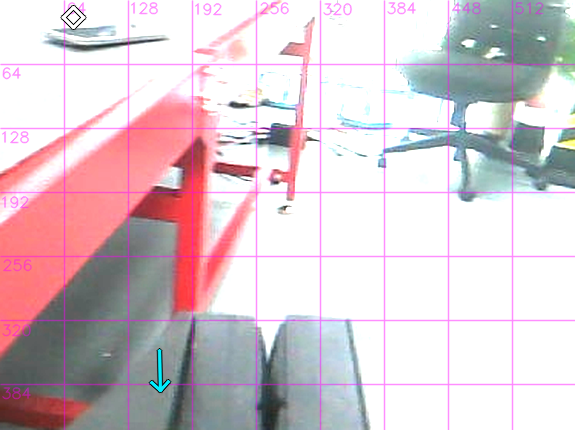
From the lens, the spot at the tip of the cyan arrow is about 9.9 cm away.
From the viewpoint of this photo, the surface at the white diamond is 120.8 cm away.
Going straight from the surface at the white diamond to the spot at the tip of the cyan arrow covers 120.7 cm.
